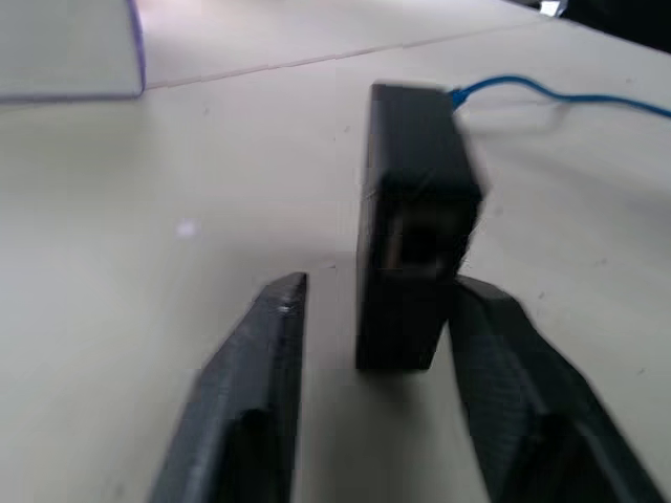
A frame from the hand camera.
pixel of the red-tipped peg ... No red-tipped peg visible.
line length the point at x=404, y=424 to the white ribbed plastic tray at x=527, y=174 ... No white ribbed plastic tray visible.
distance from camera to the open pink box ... Not in view.
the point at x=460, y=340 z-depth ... 9 centimetres.
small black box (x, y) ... x=411, y=226
